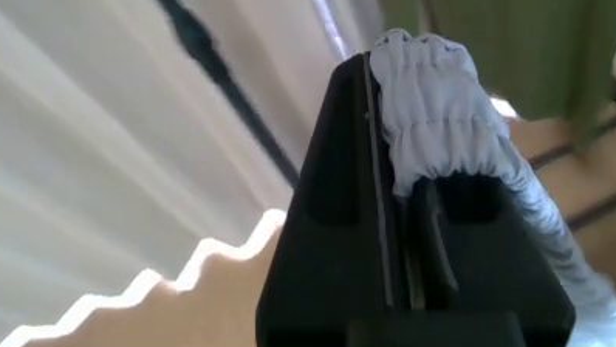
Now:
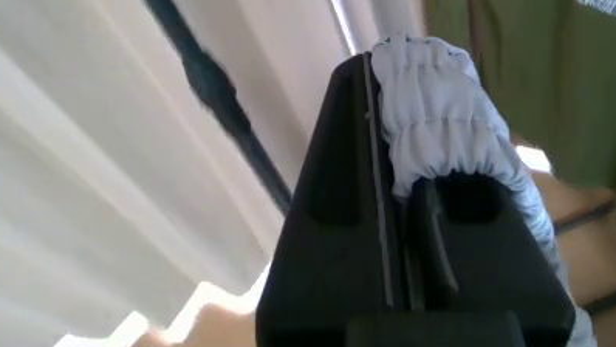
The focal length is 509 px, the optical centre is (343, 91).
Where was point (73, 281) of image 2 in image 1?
[88, 238]
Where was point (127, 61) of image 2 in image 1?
[122, 30]
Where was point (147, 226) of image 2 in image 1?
[152, 185]
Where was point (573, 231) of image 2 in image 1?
[549, 165]
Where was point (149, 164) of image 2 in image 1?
[149, 125]
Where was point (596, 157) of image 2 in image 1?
[544, 91]
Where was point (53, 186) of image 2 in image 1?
[63, 150]
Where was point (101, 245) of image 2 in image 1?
[111, 204]
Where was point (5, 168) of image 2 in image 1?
[19, 134]
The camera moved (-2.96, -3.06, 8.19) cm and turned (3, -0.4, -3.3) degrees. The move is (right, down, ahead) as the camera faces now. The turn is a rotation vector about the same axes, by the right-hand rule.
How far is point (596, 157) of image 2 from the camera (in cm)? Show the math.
In image 1: (544, 91)
Lens distortion: small
Without the rotation = (544, 91) rotated by (-3, 0.4, 3.3) degrees = (547, 129)
Parallax in x = 547 − 596 = -49 px
Pixels from centre = 547 − 343 = 204 px
Depth = (focal length × move right − pixels from centre × move ahead) ÷ parallax = (509 × (-2.96) − 204 × 8.19) ÷ (-49) = (-1506.64 − 1670.76) ÷ (-49) = -3177.4 ÷ (-49) = 64.8 cm
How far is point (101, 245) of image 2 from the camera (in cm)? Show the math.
In image 1: (111, 204)
Lens distortion: small
Without the rotation = (111, 204) rotated by (-3, 0.4, 3.3) degrees = (105, 218)
Parallax in y = 218 − 245 = -27 px
Pixels from centre = 218 − 91 = 127 px
Depth = (focal length × move down − pixels from centre × move ahead) ÷ parallax = (509 × (-3.06) − 127 × 8.19) ÷ (-27) = (-1557.54 − 1040.13) ÷ (-27) = -2597.67 ÷ (-27) = 96.2 cm
